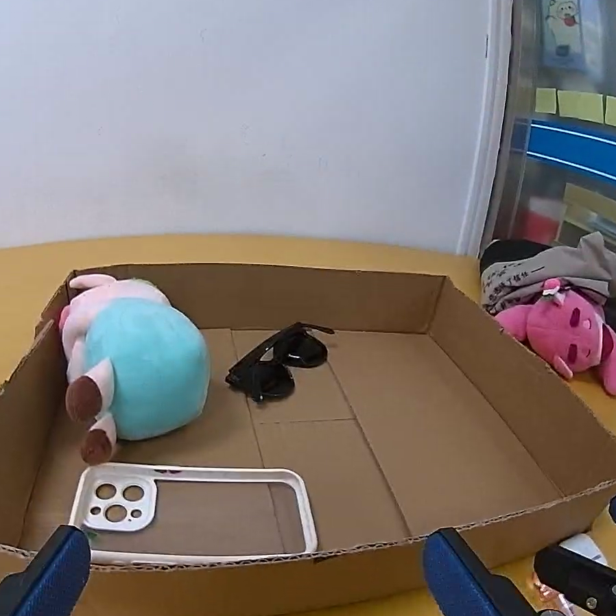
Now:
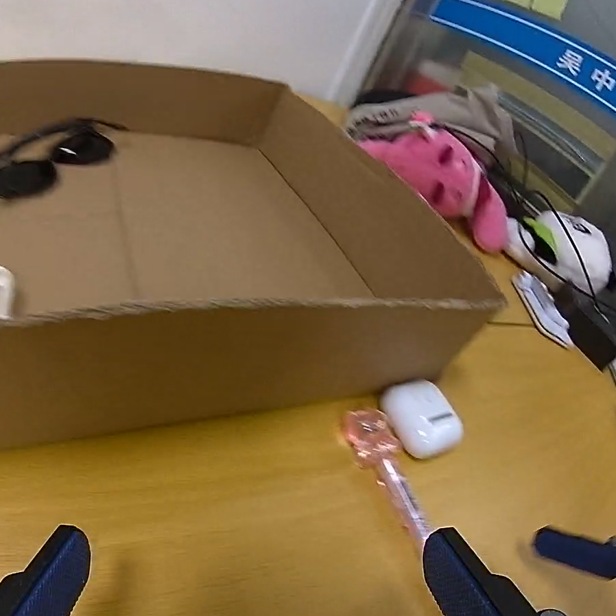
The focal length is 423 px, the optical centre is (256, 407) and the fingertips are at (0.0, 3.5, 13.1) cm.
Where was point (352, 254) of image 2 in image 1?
[523, 438]
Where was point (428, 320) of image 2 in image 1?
[590, 503]
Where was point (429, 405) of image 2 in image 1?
[585, 552]
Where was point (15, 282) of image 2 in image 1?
[303, 484]
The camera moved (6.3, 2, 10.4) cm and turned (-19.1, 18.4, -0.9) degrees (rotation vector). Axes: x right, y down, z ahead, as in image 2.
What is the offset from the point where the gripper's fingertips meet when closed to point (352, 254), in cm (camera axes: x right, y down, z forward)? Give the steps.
Match in image 1: (523, 438)
Lens distortion: too large to triangulate
Depth ≈ 31.0 cm
Right of the camera ≈ 7.5 cm
Down from the camera ≈ -12.0 cm
Offset = (right, down, depth) − fingertips = (7.5, -12.0, 31.0) − (0.0, 3.5, 13.1) = (7.5, -15.5, 17.9) cm
Between the fingers? no
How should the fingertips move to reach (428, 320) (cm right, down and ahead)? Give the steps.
Match in image 1: (590, 503)
Lens distortion: too large to triangulate
Depth ≈ 16.9 cm
Right of the camera ≈ 7.4 cm
Down from the camera ≈ -3.8 cm
Offset = (right, down, depth) − fingertips = (7.4, -3.8, 16.9) − (0.0, 3.5, 13.1) = (7.4, -7.3, 3.8) cm
Between the fingers? no
